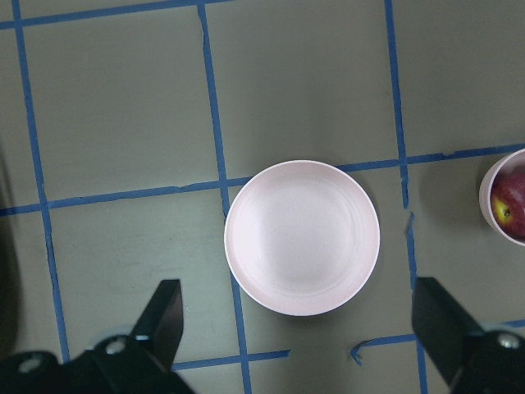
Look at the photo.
what sideways move puts the gripper in line with the apple at (507,193)?
Options: left: 266 millimeters | right: 266 millimeters
=> right: 266 millimeters
How far in front of the tool tip does the apple at (507,193) sit along the approach axis, ignoring sideways offset?
Options: 142 millimeters | 306 millimeters
=> 306 millimeters
